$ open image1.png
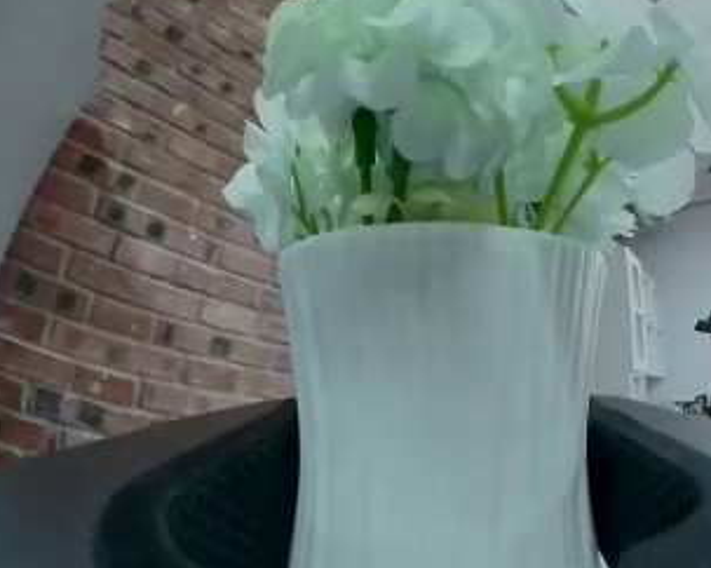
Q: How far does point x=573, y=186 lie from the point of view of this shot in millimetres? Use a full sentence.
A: From where the picture was taken, point x=573, y=186 is about 59 millimetres away.
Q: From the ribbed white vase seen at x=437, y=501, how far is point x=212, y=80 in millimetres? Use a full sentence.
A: A string stretched from the ribbed white vase seen at x=437, y=501 to point x=212, y=80 would measure 890 millimetres.
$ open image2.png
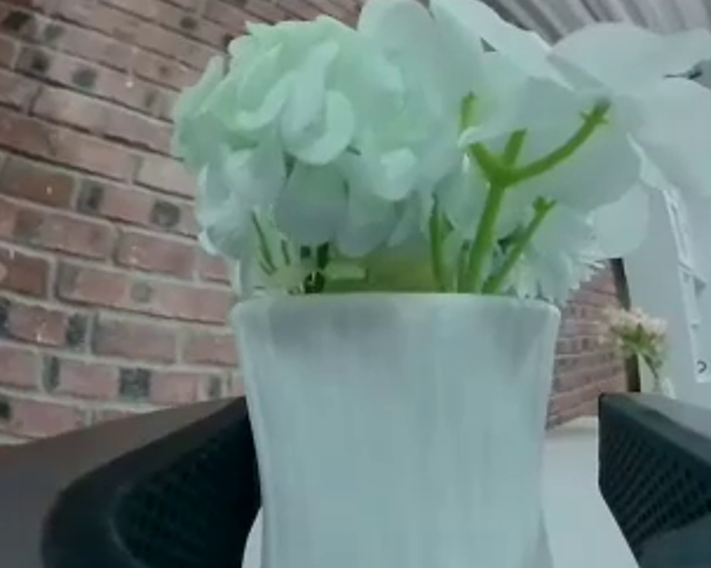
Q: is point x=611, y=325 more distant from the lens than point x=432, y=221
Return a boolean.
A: true
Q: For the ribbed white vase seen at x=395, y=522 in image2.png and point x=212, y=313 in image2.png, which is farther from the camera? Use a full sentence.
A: Comparing how far the ribbed white vase seen at x=395, y=522 in image2.png and point x=212, y=313 in image2.png are from the camera, the farther is point x=212, y=313 in image2.png.
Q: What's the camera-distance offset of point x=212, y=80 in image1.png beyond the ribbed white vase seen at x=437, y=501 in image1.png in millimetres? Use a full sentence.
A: The front-to-back separation from the ribbed white vase seen at x=437, y=501 in image1.png back to point x=212, y=80 in image1.png is 659 millimetres.
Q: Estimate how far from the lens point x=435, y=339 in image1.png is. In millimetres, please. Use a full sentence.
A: Point x=435, y=339 in image1.png is at a depth of 58 millimetres.
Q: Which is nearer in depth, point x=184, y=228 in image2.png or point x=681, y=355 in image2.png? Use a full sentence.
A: Of point x=184, y=228 in image2.png and point x=681, y=355 in image2.png, nearest the camera position is point x=184, y=228 in image2.png.
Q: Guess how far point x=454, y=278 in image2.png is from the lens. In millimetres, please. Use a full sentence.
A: Point x=454, y=278 in image2.png sits 62 millimetres from the camera.
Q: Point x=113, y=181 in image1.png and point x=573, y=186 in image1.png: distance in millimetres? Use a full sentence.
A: Point x=113, y=181 in image1.png and point x=573, y=186 in image1.png sit about 762 millimetres from each other.
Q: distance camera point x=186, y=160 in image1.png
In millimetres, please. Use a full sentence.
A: From the lens, point x=186, y=160 in image1.png is about 692 millimetres away.
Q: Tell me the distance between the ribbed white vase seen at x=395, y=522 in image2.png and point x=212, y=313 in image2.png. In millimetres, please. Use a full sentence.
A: The Euclidean distance from the ribbed white vase seen at x=395, y=522 in image2.png to point x=212, y=313 in image2.png measures 516 millimetres.
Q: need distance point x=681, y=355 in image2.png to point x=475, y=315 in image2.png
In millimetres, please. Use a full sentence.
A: distance from point x=681, y=355 in image2.png to point x=475, y=315 in image2.png is roughly 1625 millimetres
